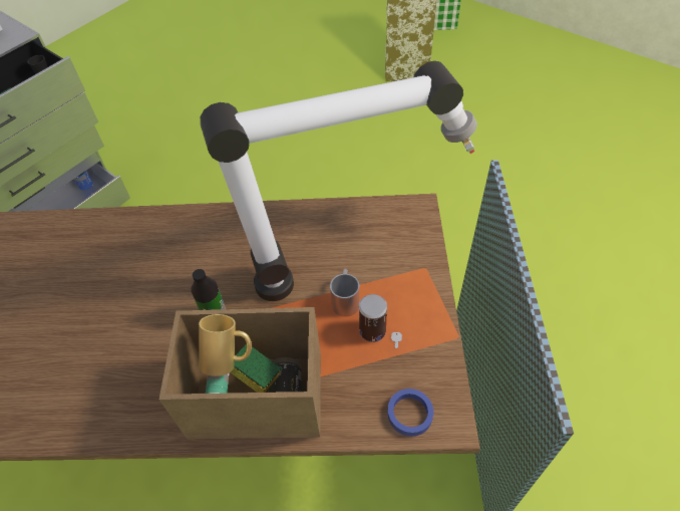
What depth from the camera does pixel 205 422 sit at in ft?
3.941

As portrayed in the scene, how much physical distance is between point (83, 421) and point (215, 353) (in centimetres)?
41.9

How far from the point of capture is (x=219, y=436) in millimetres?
1268

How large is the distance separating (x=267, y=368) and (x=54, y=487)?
126.8 centimetres

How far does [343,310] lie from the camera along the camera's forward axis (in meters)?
1.434

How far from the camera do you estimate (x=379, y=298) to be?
1.342m

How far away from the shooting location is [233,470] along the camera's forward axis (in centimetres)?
201.4

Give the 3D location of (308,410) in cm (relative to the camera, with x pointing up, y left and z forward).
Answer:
(-30.9, 6.4, 115.2)

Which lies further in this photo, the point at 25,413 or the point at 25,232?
the point at 25,232

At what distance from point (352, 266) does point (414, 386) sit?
0.371 meters

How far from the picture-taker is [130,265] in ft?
5.186

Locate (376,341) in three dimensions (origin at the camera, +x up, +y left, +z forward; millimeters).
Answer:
(-210, -89, 1406)

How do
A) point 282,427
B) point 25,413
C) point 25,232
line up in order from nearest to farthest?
point 282,427
point 25,413
point 25,232

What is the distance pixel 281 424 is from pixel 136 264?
66.7 centimetres

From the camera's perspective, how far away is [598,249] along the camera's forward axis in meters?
2.528

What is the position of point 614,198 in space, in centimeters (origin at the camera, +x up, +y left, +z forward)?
(26.6, -127.2, 270.1)

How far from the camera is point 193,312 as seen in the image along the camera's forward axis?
1222 millimetres

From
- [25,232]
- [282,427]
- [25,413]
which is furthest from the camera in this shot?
[25,232]

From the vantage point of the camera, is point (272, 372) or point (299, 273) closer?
point (272, 372)

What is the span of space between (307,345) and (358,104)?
1.836 feet

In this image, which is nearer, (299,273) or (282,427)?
(282,427)

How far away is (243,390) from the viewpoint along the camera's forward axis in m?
1.345

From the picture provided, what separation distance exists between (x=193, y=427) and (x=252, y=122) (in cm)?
65.5
